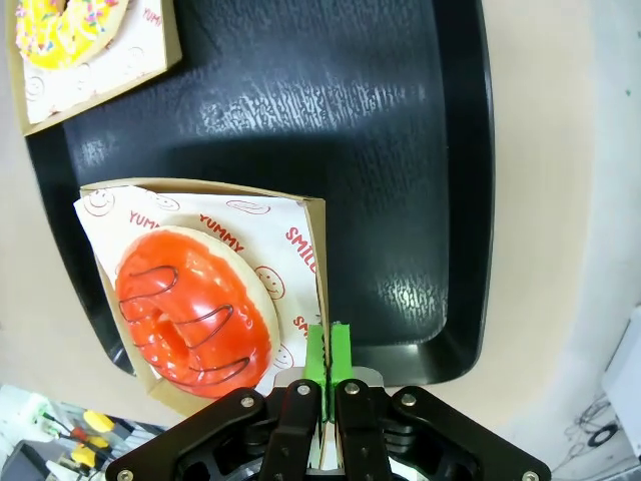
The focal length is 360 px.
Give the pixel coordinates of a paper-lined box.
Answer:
(311, 214)

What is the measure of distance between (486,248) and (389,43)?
12.0 centimetres

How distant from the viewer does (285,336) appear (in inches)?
6.21

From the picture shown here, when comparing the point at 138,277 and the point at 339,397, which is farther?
the point at 138,277

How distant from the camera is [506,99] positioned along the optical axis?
0.174 m

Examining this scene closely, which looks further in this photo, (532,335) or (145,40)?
(532,335)

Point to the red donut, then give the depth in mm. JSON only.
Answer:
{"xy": [192, 314], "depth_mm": 135}

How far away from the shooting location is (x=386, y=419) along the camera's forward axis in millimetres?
94

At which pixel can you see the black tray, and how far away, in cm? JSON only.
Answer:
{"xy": [401, 140], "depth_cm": 18.8}

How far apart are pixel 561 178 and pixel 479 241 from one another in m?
0.073

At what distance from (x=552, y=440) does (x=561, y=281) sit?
205.3 centimetres

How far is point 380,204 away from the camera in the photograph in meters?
0.205

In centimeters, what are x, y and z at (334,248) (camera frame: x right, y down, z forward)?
(0.8, -0.1, 22.0)

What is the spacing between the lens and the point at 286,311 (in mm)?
152

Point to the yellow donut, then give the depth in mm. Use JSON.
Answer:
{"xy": [63, 24], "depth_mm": 139}

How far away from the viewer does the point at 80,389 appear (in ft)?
1.153

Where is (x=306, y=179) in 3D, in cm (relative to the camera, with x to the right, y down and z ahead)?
(-0.8, -3.9, 20.3)

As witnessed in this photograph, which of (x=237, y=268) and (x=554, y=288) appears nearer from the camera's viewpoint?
(x=237, y=268)

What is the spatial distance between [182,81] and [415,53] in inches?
5.13

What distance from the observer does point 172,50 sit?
15.8cm

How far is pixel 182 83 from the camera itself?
185mm
